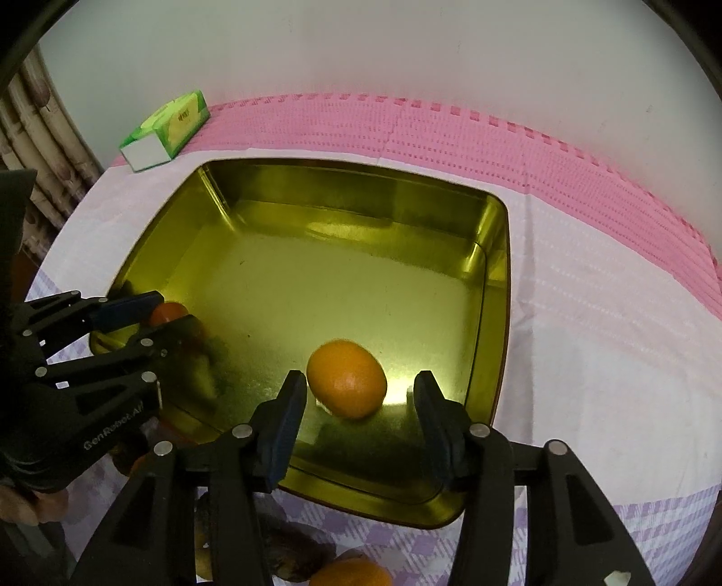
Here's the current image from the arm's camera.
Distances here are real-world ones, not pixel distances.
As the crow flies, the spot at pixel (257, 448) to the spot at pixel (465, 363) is 12.3 centimetres.
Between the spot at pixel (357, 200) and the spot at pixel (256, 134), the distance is 21.1 centimetres.
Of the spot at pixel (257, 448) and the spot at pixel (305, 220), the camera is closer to the spot at pixel (257, 448).
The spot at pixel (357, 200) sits 19.3 centimetres from the camera.
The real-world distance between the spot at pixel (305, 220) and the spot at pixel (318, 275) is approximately 5.3 centimetres.
